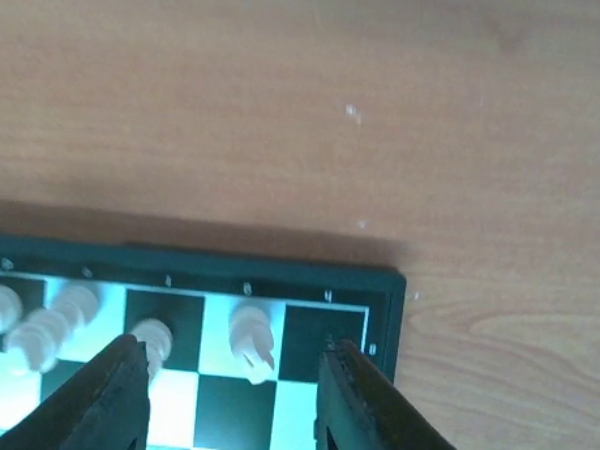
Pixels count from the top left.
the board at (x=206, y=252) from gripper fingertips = 12cm
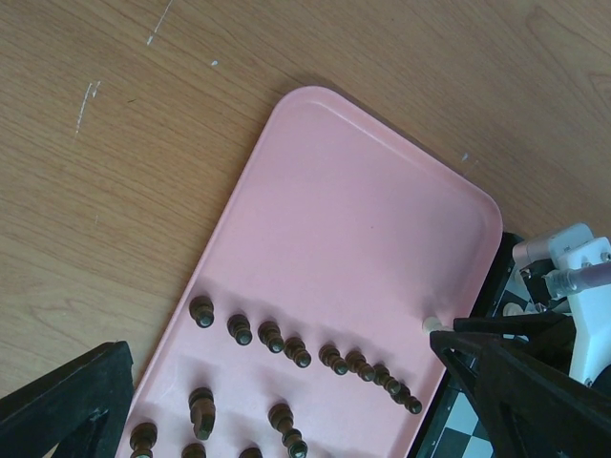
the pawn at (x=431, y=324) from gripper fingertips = 24cm
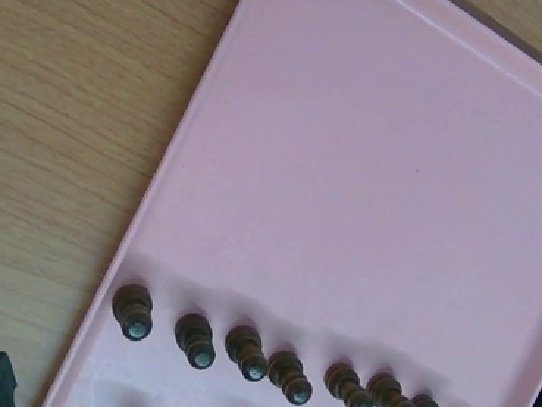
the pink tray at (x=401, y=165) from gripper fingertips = 18cm
